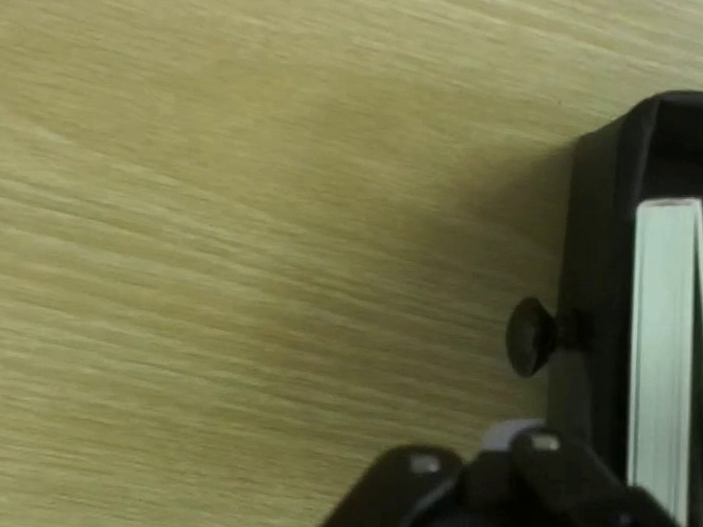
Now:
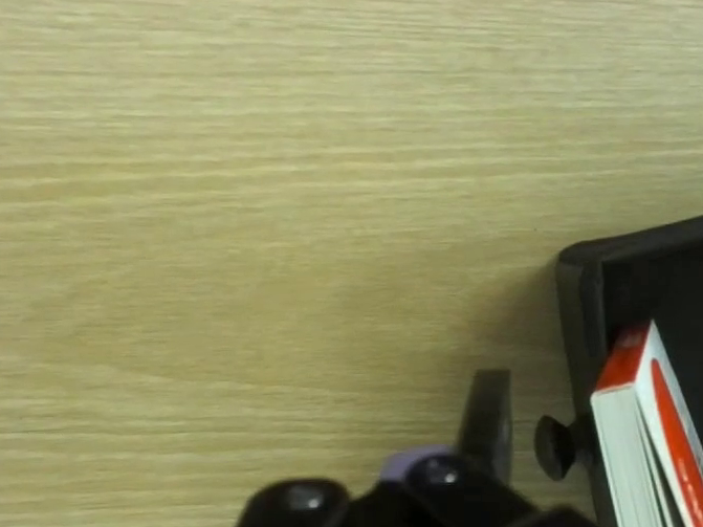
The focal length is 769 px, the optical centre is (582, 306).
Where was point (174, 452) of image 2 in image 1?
[47, 234]
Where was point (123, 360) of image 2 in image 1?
[16, 100]
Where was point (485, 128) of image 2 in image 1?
out of view
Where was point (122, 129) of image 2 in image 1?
out of view
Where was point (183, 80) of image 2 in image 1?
out of view
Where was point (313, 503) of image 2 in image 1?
on the gripper
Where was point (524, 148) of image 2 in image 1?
[571, 8]
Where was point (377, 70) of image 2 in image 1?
out of view
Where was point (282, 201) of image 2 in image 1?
out of view
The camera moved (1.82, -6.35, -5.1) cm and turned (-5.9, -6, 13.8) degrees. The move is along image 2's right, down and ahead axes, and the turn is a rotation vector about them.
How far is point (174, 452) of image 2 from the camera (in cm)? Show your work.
Match in image 1: (47, 234)
Lens distortion: small
Without the rotation = (47, 234) rotated by (5.9, 6, -13.8) degrees = (145, 275)
Disparity in y = 275 - 452 = -177 px
Pixels from centre = 275 - 306 = -31 px
Depth = (focal length * move down - pixels from centre * move ahead) / disparity = (769 * (-6.35) - (-31) * (-5.1)) / (-177) = (-4883.15 - 158.1) / (-177) = -5041.25 / (-177) = 28.5 cm
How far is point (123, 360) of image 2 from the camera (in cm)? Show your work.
Match in image 1: (16, 100)
Lens distortion: small
Without the rotation = (16, 100) rotated by (5.9, 6, -13.8) degrees = (81, 158)
Disparity in y = 158 - 360 = -202 px
Pixels from centre = 158 - 306 = -148 px
Depth = (focal length * move down - pixels from centre * move ahead) / disparity = (769 * (-6.35) - (-148) * (-5.1)) / (-202) = (-4883.15 - 754.8) / (-202) = -5637.95 / (-202) = 27.9 cm
